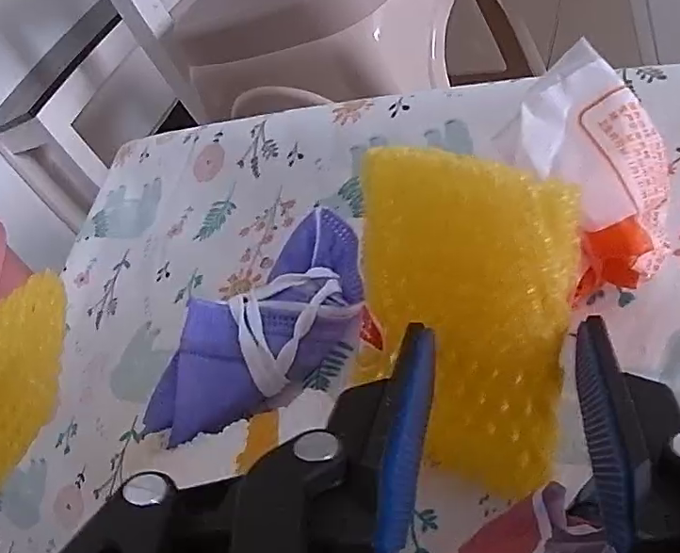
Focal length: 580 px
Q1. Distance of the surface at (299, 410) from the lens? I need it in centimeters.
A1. about 16 centimeters

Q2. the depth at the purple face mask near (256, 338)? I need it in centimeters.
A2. about 18 centimeters

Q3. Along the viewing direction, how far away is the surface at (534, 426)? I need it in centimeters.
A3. about 12 centimeters

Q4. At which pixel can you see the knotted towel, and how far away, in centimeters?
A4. I can't see the knotted towel here.

